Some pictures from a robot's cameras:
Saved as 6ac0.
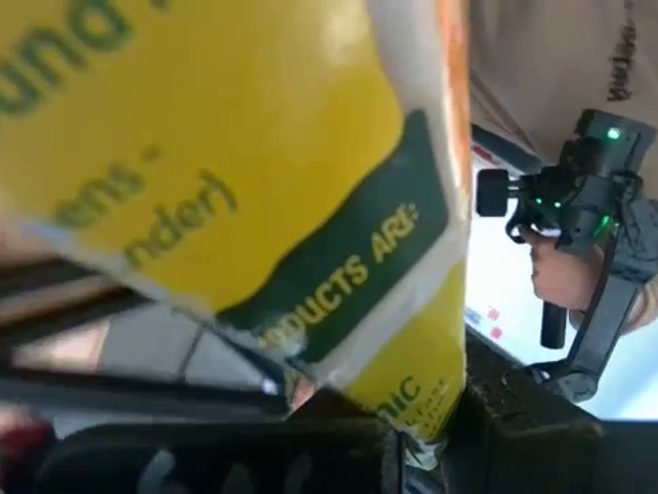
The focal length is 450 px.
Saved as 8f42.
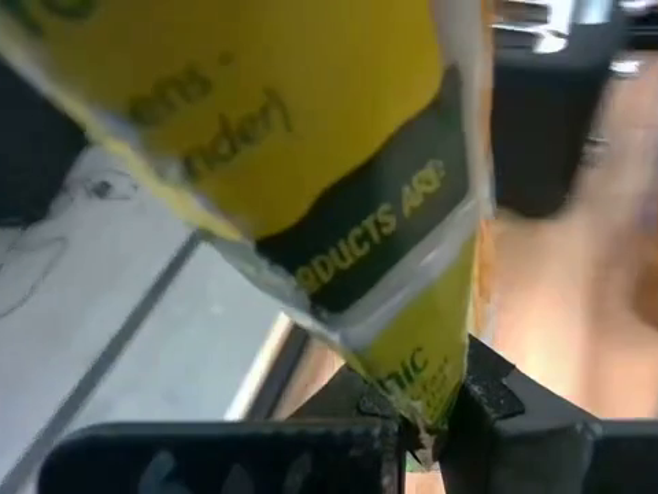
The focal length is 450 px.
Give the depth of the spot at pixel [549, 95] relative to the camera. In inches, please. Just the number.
12

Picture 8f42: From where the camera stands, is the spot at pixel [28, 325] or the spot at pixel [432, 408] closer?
spot at pixel [432, 408]

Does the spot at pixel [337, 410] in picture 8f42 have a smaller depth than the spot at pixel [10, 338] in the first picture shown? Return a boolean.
true

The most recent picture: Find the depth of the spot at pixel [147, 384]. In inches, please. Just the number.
58

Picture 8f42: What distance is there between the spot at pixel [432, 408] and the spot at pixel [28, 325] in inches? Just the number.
83

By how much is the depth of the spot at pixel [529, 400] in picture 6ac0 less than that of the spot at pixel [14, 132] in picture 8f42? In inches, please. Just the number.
80

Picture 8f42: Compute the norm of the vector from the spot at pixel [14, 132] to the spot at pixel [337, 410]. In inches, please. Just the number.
99

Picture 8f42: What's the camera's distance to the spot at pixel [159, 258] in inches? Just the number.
71

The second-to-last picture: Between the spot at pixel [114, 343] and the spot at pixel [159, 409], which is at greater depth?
spot at pixel [114, 343]

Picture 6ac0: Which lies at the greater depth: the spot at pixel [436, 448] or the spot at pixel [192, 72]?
spot at pixel [436, 448]

